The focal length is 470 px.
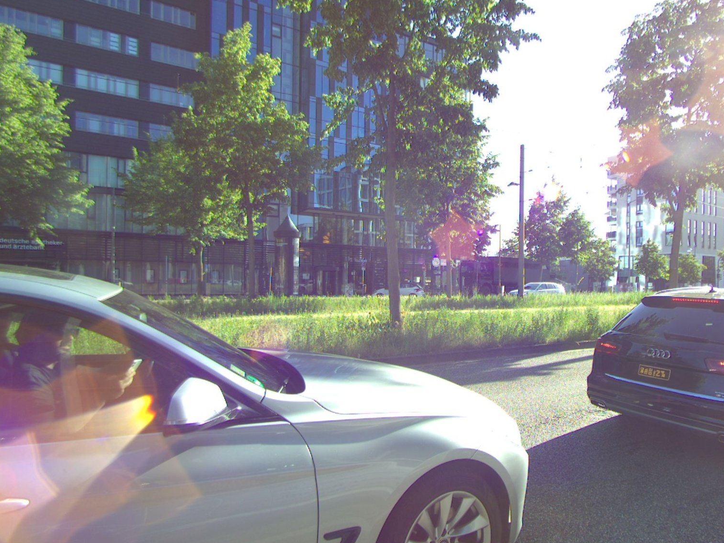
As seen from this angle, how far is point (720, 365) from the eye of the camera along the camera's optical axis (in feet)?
12.1

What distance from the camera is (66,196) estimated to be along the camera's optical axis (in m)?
28.6

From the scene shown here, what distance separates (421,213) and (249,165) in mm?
8309

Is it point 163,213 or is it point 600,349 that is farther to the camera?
point 163,213

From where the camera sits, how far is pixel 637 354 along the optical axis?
4.26m

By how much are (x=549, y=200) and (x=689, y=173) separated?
101 feet

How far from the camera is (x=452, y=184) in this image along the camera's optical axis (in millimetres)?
22535

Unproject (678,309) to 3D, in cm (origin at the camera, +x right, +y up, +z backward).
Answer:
(290, -34, -418)

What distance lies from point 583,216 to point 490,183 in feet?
30.1

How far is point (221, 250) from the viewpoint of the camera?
43.5m

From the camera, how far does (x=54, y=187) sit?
84.2 ft

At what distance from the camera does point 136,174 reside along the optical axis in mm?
27180

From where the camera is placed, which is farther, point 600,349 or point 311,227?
point 311,227

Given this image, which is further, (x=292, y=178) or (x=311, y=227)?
(x=311, y=227)

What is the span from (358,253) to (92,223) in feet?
79.9

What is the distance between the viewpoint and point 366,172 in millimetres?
8568

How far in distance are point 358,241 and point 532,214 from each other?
20.6 meters

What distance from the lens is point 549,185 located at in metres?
43.1

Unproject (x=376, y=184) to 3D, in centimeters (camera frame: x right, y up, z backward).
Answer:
(30, 163, -925)

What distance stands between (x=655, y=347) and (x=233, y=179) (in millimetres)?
16645

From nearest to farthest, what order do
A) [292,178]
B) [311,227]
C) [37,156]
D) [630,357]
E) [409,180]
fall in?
[630,357]
[292,178]
[409,180]
[37,156]
[311,227]

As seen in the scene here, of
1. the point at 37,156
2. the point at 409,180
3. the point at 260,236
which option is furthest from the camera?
the point at 260,236

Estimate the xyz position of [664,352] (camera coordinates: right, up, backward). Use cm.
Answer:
(263, -67, -397)
